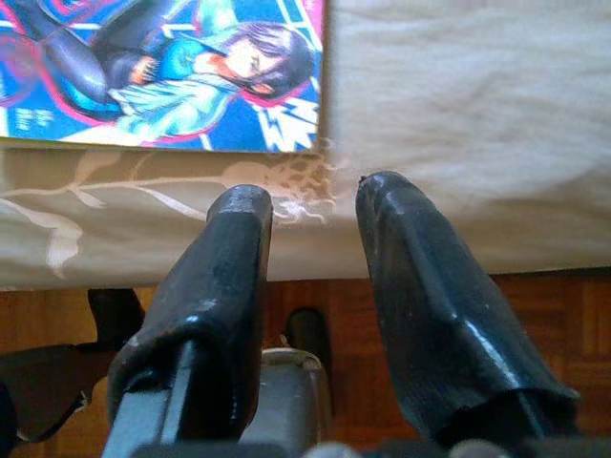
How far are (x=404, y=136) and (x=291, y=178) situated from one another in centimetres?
7.1

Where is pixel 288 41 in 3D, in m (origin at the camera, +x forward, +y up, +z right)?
(0.223, 0.109, -0.007)

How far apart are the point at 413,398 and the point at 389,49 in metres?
0.21

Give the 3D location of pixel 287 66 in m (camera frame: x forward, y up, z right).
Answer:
(0.223, 0.094, -0.008)

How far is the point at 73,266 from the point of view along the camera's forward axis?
263 millimetres

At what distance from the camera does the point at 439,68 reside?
21.8cm

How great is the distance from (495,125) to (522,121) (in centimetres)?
1.5

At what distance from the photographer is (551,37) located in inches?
8.28

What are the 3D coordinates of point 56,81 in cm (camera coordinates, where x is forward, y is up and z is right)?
(23.0, 8.8, -14.9)

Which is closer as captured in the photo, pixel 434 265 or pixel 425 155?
pixel 434 265

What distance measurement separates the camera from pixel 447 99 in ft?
0.71

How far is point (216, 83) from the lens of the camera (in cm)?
22.5

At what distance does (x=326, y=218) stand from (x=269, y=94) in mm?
82

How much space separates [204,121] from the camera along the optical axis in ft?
0.74

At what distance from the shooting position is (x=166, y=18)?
0.23 metres

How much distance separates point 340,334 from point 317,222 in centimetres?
49.9

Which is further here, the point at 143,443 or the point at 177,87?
the point at 177,87

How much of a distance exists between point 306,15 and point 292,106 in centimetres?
5.4

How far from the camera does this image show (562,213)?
23.2 centimetres

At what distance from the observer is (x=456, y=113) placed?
218 millimetres

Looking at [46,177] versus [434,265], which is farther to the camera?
[46,177]
